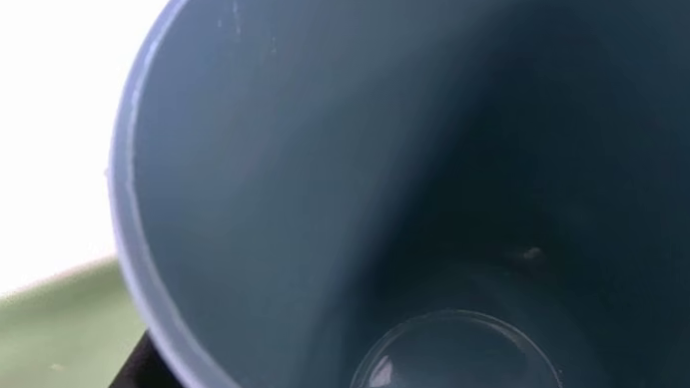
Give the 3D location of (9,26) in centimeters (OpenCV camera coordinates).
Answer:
(-12.4, -6.2, 25.4)

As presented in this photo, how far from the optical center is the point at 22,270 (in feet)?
0.644

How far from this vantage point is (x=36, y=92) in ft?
0.774

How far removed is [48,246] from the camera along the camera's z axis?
20.1 centimetres

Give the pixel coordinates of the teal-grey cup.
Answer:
(526, 190)

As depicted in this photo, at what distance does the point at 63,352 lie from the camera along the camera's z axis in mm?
179

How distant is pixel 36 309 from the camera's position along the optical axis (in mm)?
181

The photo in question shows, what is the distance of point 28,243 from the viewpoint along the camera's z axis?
0.202 metres

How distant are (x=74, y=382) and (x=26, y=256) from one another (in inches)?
1.79

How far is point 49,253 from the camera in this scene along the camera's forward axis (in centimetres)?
19.9

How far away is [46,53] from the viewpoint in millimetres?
246

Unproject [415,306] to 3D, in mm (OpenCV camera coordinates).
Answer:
(19, 29, 165)
